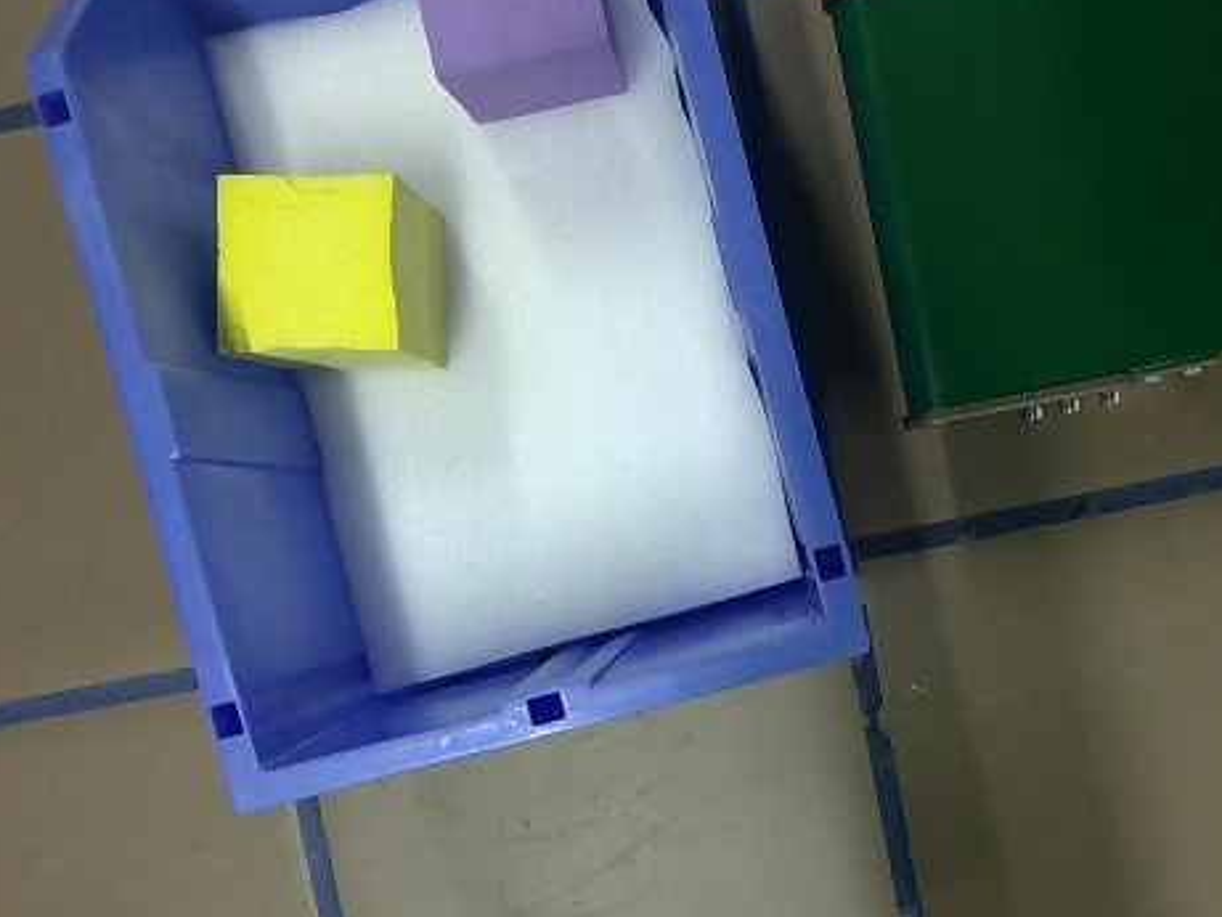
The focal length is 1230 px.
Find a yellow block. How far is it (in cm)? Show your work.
Pixel: (332, 274)
Opposite edges: (218, 271), (446, 271)
Span in the image = 446 − 218 = 228 px
Actual span ≈ 8.0 cm
Distance from the camera = focal length × actual span / span in the image = 1230 × 8.0 / 228 = 43.2 cm
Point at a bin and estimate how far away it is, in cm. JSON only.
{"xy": [547, 693], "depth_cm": 36.7}
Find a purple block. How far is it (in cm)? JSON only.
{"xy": [510, 19], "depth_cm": 40.6}
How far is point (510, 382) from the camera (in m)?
0.470
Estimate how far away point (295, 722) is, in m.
0.404
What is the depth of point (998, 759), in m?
0.514
